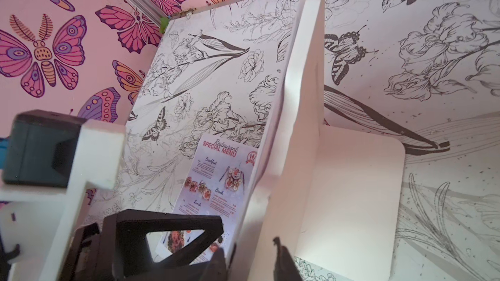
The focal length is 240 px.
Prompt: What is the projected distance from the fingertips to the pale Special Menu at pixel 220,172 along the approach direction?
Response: 25.8 centimeters from the fingertips.

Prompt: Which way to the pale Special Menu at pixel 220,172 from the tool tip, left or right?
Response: I'm going with left.

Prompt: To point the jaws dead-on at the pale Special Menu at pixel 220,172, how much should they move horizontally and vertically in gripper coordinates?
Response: Shift 4.9 centimeters left and 15.1 centimeters down.

